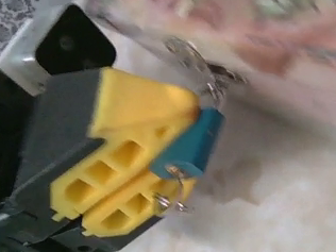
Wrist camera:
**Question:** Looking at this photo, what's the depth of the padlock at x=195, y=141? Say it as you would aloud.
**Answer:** Fifteen centimetres

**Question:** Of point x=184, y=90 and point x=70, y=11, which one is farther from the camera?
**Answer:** Point x=70, y=11

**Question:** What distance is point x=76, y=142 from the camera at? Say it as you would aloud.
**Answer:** Fifteen centimetres

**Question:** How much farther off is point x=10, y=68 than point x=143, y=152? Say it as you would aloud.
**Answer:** Seven centimetres

